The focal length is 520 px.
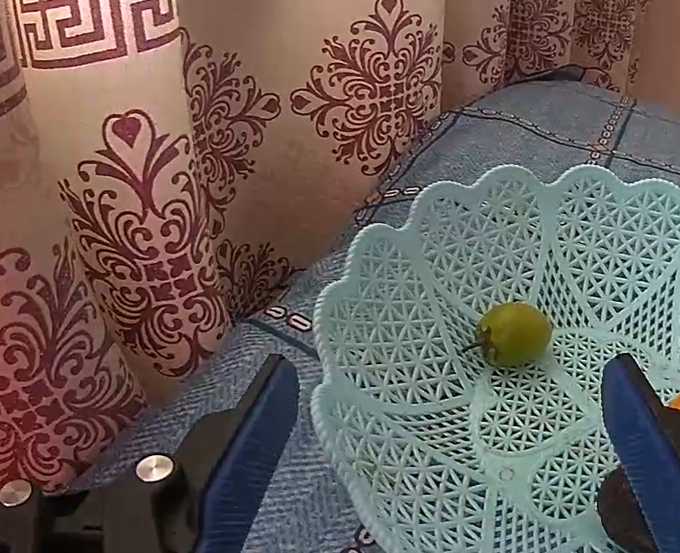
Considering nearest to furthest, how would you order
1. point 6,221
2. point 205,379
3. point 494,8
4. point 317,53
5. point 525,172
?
point 6,221 < point 205,379 < point 525,172 < point 317,53 < point 494,8

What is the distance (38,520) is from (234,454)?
39mm

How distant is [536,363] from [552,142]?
22.0 centimetres

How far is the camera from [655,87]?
919 mm

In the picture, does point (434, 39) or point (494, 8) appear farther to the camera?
point (494, 8)

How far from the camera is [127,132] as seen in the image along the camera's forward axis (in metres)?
0.178

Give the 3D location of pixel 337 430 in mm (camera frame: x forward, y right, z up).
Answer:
(147, -2, -44)

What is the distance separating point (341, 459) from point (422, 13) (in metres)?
0.312

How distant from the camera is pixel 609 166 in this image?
33.3 centimetres

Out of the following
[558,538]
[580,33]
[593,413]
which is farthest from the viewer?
[580,33]

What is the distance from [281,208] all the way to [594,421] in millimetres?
292

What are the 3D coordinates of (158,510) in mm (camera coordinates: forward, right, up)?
(75, -31, -37)

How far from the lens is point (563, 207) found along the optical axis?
0.783 ft

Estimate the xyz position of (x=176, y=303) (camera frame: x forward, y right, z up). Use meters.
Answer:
(0.228, -0.074, -0.013)

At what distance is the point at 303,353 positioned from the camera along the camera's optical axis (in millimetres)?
227

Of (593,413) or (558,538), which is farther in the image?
(593,413)

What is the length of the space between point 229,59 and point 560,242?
238 mm

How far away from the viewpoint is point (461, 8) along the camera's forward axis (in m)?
0.417

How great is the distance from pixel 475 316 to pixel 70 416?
17.6cm

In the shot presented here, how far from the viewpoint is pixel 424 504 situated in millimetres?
152

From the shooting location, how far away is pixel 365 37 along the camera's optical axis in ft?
1.077

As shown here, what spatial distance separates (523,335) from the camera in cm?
20.5

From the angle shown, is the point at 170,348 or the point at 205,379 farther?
the point at 170,348
